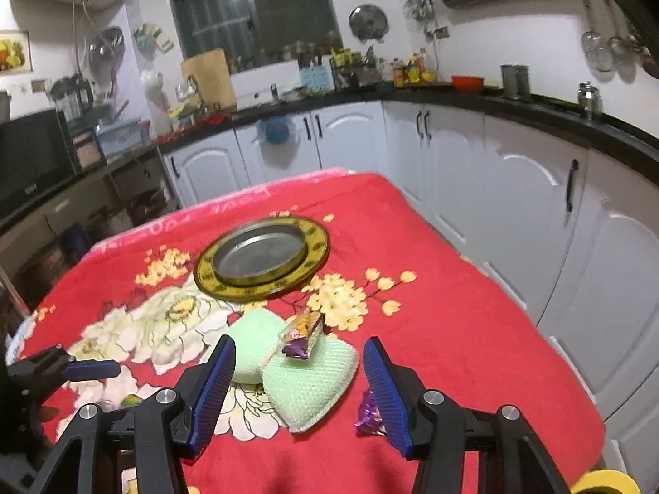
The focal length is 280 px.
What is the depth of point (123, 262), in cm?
47.5
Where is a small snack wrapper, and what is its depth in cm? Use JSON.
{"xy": [298, 339], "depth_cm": 20.9}
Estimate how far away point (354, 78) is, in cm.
154.6
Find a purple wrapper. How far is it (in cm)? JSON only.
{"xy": [368, 423], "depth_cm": 17.6}
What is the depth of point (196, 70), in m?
1.445
